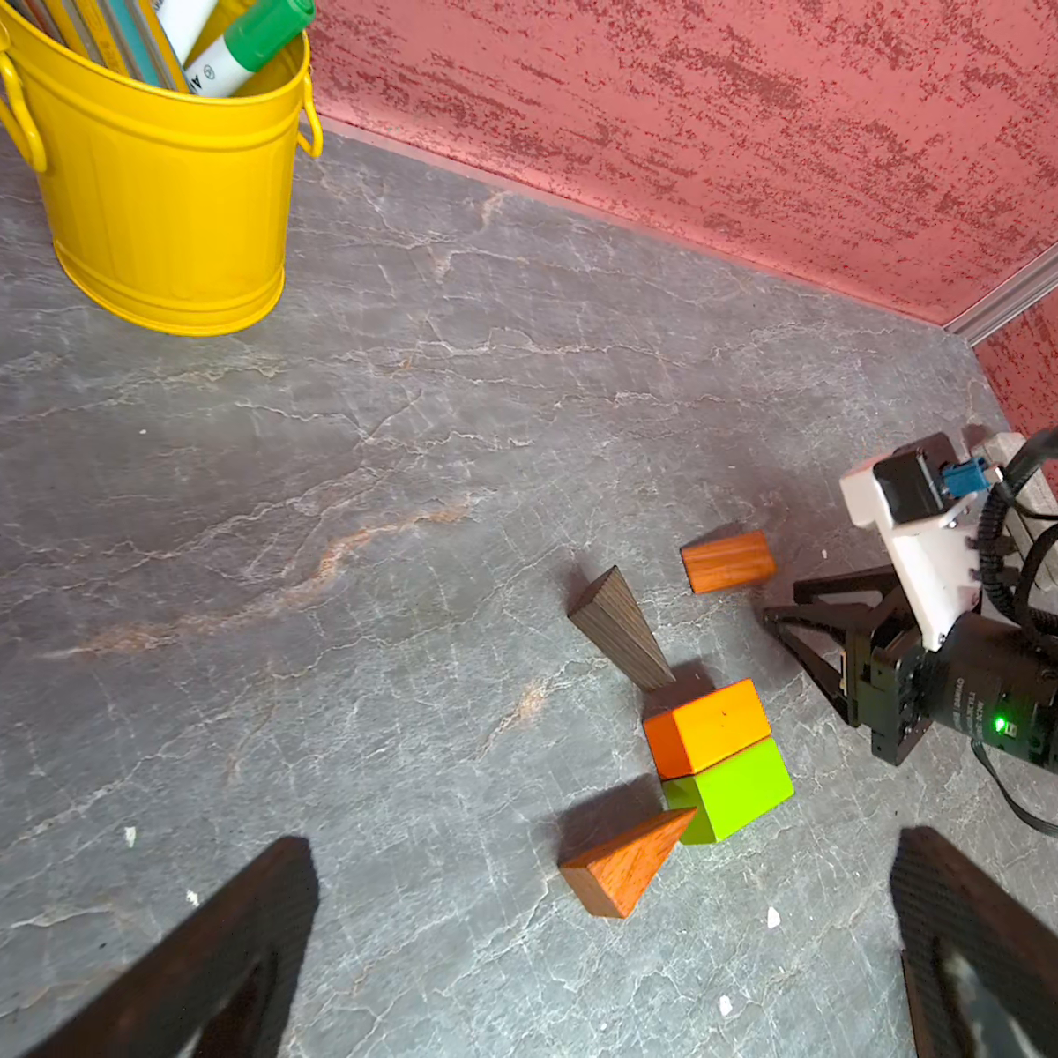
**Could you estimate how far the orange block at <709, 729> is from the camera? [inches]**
12.0

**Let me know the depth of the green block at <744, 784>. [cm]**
30.3

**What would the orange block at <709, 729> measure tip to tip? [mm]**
65

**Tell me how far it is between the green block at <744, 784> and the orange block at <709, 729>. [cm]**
3.1

